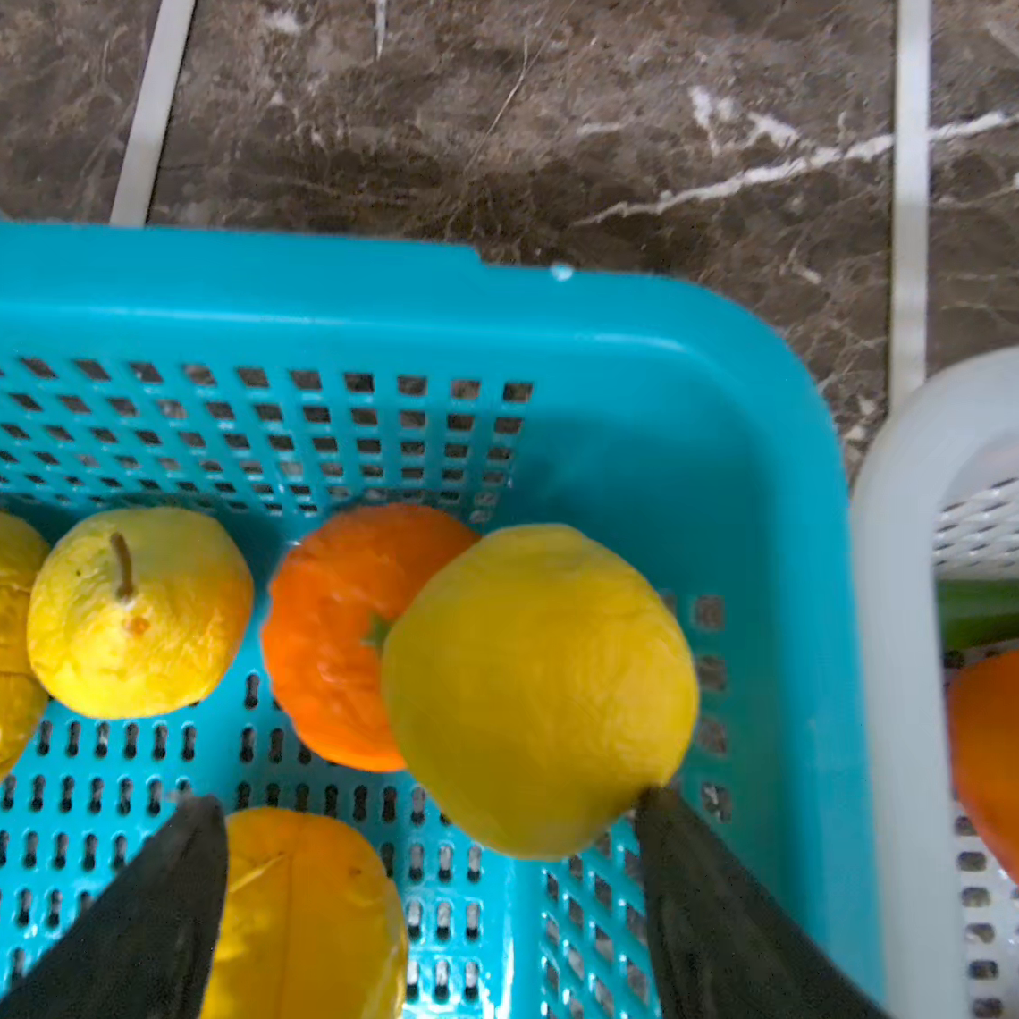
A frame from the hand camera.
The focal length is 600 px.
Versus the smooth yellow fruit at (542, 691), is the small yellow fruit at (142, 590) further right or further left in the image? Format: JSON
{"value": "left"}
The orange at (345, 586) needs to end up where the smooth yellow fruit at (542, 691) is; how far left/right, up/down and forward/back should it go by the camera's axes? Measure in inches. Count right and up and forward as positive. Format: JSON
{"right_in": 1.5, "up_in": -0.2, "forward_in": -2.1}
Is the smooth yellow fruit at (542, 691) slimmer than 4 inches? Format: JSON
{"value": true}
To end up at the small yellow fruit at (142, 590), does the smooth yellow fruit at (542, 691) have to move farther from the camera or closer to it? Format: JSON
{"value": "farther"}
